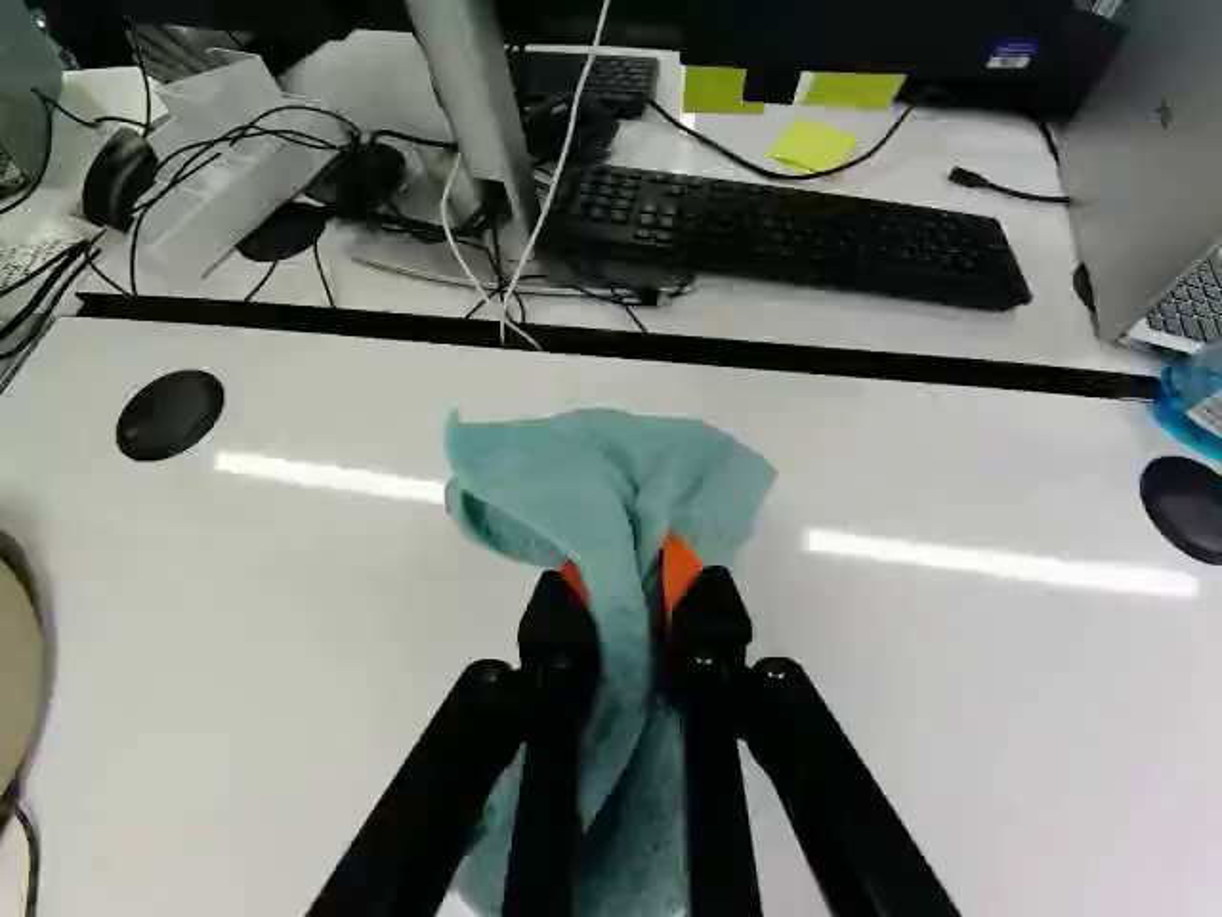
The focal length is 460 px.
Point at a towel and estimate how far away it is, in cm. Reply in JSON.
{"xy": [587, 488], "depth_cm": 14.7}
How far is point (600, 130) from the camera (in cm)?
48.4
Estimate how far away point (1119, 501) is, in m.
0.343
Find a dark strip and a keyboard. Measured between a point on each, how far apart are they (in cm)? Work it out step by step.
Dark strip: pixel (659, 348), depth ≈ 40.9 cm
Keyboard: pixel (617, 214), depth ≈ 42.1 cm
Gap across the image ≈ 13.3 cm
Depth gap = 42.1 − 40.9 = 1.2 cm
Total distance = √(gap across the image² + depth gap²) = √(13.3² + 1.2²) = 13.4 cm
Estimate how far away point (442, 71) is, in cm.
29.3
